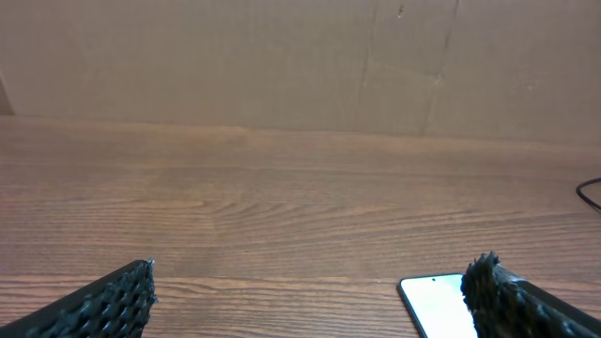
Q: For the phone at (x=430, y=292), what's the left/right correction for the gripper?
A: Approximately 12.4 cm to the right.
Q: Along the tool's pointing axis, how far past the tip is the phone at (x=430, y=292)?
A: It's 13.8 cm.
